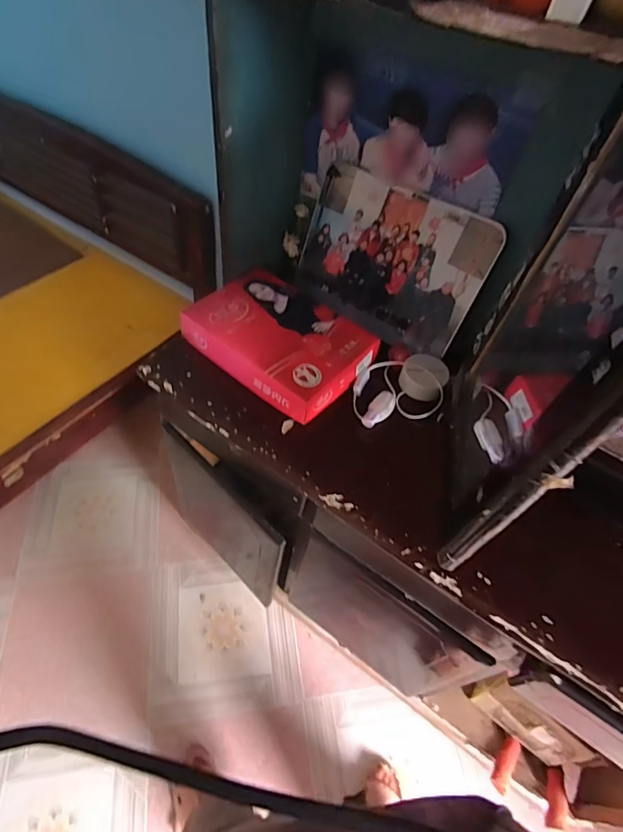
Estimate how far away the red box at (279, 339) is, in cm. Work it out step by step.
Edge pixels: (209, 294), (347, 391)
Real size ≈ 35.0 cm
Size in the image = √((347 - 209)² + (391 - 294)²) = 169 px
Focal length ≈ 440 px
Depth = focal length × real size / size in the image = 440 × 35.0 / 169 = 91.1 cm
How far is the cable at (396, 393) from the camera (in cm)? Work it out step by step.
Edge pixels: (352, 387), (446, 386)
Real size ≈ 18.9 cm
Size in the image = √((446 - 352)² + (387 - 386)²) = 94 px
Depth = focal length × real size / size in the image = 440 × 18.9 / 94 = 88.5 cm
